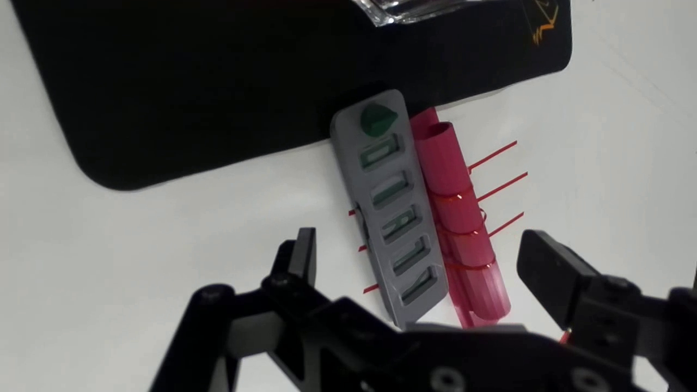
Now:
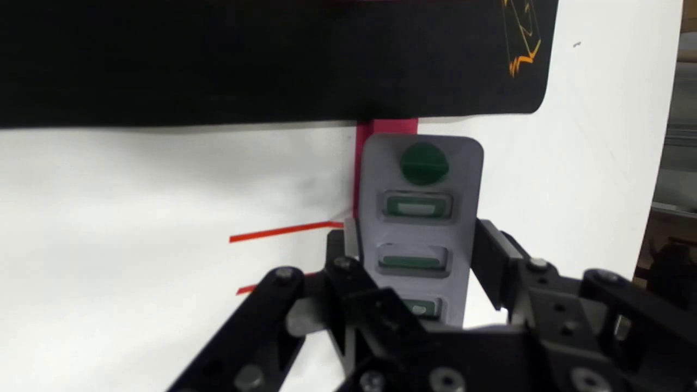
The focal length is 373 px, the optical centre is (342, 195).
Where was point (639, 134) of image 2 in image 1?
[684, 61]
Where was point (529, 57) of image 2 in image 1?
[550, 24]
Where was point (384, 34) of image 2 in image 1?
[425, 43]
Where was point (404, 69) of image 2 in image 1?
[445, 64]
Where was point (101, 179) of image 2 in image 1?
[268, 184]
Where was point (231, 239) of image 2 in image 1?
[345, 212]
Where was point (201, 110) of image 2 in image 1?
[316, 128]
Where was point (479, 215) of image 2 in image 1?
[528, 167]
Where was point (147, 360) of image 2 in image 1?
hidden
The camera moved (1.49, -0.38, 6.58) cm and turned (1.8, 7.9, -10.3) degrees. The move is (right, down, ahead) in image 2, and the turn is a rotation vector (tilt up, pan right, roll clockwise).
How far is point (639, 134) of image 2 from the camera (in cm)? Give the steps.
Match in image 1: (684, 61)
Lens distortion: small
Without the rotation = (684, 61) rotated by (-1.8, -7.9, 10.3) degrees = (612, 139)
Shift in x = 612 − 639 = -27 px
Pixels from centre = 612 − 342 = 270 px
Depth = (focal length × move right − pixels from centre × move ahead) / shift = (373 × 1.49 − 270 × 6.58) / (-27) = (555.77 − 1776.6) / (-27) = -1220.83 / (-27) = 45.2 cm
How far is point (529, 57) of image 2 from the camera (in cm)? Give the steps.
Match in image 1: (550, 24)
Lens distortion: small
Without the rotation = (550, 24) rotated by (-1.8, -7.9, 10.3) degrees = (509, 81)
Shift in y = 81 − 57 = 24 px
Pixels from centre = 81 − 195 = -114 px
Depth = (focal length × move down − pixels from centre × move ahead) / shift = (373 × (-0.38) − (-114) × 6.58) / 24 = (-141.74 − (-750.12)) / 24 = 608.38 / 24 = 25.3 cm
